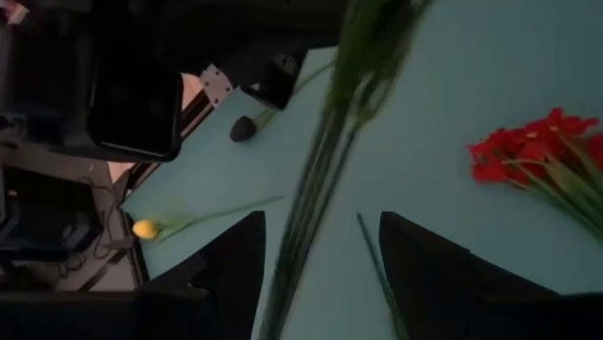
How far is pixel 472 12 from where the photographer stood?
1.331 ft

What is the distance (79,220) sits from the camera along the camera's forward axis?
2.106 metres

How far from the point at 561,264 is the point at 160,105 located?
360 mm

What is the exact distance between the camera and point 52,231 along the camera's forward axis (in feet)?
6.638

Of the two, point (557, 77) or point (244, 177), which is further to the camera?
point (244, 177)

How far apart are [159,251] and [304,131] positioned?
0.342 m

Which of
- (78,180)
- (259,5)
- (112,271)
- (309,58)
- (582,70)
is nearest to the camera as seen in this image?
(259,5)

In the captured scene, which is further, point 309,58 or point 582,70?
point 309,58

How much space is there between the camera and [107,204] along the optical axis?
87.36 inches

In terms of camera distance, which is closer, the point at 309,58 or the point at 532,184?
the point at 532,184

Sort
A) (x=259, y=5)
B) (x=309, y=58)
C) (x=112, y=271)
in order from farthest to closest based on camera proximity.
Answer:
1. (x=112, y=271)
2. (x=309, y=58)
3. (x=259, y=5)

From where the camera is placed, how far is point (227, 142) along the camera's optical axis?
0.559 m

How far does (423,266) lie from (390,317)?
319mm

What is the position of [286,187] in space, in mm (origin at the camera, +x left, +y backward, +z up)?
(23, -475, -26)

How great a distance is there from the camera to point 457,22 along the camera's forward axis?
412 mm

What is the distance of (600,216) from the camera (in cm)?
28.3

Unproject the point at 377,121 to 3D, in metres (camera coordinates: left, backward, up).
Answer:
(-0.102, -0.432, 0.065)

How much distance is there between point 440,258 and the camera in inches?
2.85

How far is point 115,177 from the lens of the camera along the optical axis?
2.262 ft

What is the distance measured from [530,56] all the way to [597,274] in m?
0.232

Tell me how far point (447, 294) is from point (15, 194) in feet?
8.166

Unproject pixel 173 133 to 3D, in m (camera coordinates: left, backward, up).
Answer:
(0.061, -0.152, 0.017)

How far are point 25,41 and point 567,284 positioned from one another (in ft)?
1.363
